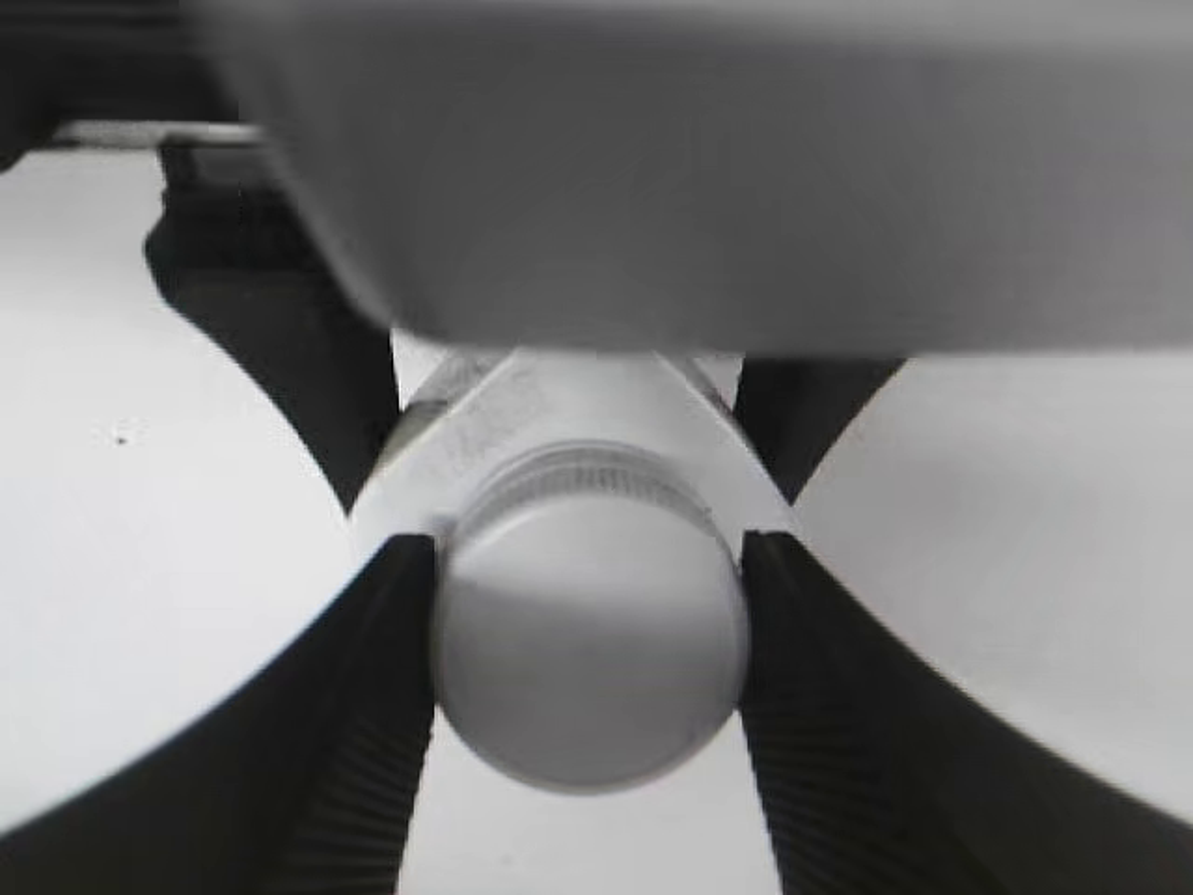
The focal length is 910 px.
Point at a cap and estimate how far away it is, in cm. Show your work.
Location: (588, 644)
Edge pixels: (590, 444), (590, 789)
Size in the image = 789 - 444 = 345 px
Physical size ≈ 4.2 cm
Distance from the camera = focal length × physical size / size in the image = 910 × 4.2 / 345 = 11.1 cm
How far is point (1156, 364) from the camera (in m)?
0.234
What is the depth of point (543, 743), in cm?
10.9
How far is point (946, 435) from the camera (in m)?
0.234
